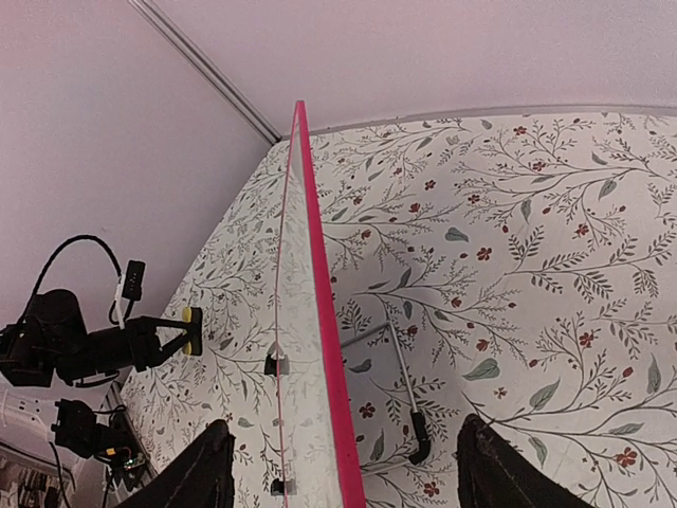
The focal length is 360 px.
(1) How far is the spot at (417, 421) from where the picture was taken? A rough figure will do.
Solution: 29 cm
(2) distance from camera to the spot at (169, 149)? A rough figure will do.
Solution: 73 cm
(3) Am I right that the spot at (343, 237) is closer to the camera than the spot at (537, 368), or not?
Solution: no
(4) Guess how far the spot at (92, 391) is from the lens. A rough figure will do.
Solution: 67 cm
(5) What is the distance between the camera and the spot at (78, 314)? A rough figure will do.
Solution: 34 cm
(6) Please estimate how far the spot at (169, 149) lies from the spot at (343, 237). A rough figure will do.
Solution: 50 cm
